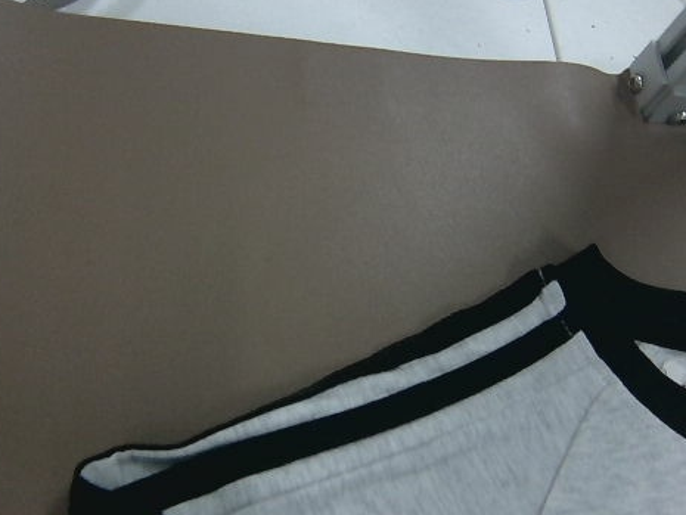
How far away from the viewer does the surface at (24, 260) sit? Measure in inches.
9.8 inches
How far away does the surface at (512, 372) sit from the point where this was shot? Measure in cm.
26.5 centimeters
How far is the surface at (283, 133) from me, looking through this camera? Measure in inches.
11.6 inches
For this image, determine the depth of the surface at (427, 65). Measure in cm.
32.6 centimeters
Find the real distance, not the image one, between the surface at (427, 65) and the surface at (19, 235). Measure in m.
0.193 meters
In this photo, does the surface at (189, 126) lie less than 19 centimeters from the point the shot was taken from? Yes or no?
No
